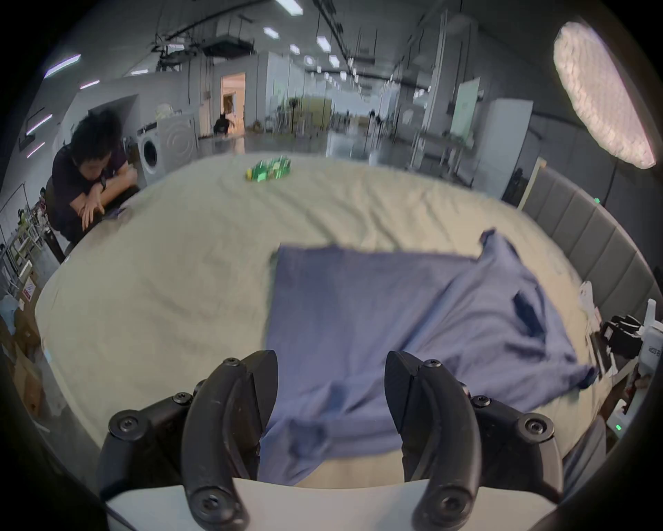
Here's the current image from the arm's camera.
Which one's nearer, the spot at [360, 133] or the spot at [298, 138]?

the spot at [298, 138]

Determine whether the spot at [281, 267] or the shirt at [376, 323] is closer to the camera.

the shirt at [376, 323]

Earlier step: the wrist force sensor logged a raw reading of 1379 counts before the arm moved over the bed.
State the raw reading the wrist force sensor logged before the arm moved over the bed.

1379 counts

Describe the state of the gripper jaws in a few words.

Open, holding nothing

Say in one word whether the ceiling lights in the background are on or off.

On

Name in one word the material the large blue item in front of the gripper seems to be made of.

Fabric

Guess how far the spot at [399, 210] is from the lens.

483 millimeters

